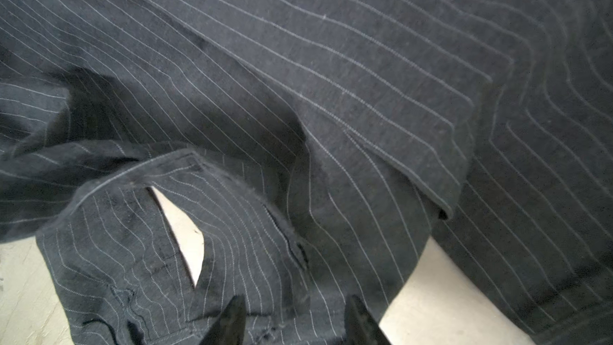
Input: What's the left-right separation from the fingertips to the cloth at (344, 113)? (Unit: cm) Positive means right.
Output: 2.5
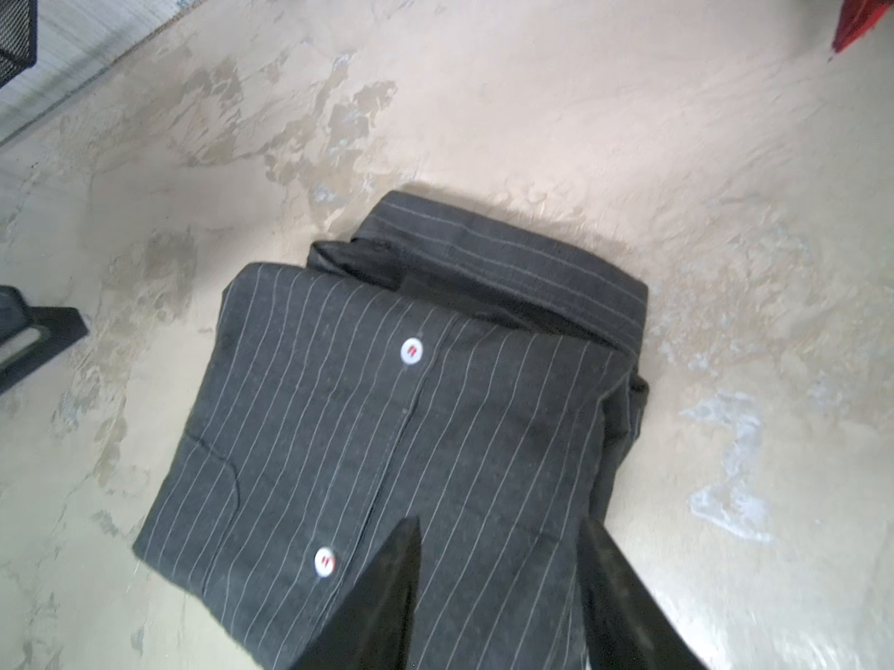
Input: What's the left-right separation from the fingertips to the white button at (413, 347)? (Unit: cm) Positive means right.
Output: -3.9
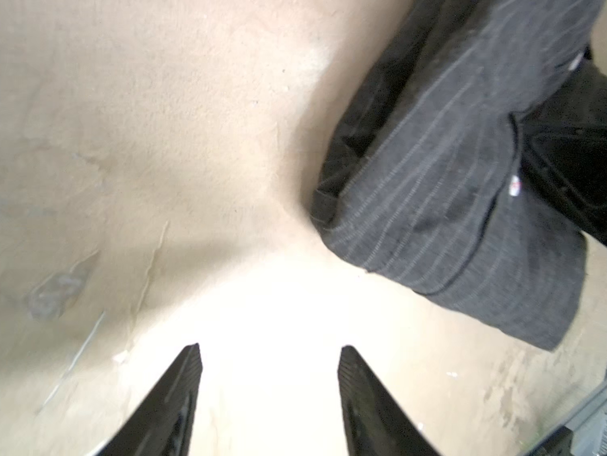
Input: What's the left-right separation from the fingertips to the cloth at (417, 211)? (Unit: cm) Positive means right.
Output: 7.5
